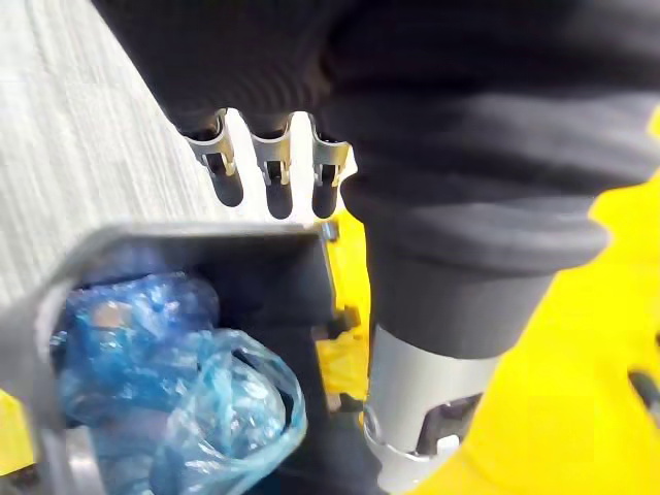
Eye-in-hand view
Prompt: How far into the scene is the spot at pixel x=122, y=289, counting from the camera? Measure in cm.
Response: 33.9 cm

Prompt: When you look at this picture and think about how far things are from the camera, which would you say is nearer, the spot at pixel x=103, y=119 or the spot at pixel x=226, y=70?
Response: the spot at pixel x=226, y=70

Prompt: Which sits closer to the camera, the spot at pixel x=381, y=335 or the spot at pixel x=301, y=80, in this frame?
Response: the spot at pixel x=301, y=80

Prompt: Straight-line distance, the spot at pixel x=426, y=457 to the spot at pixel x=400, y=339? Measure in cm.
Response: 3.6 cm

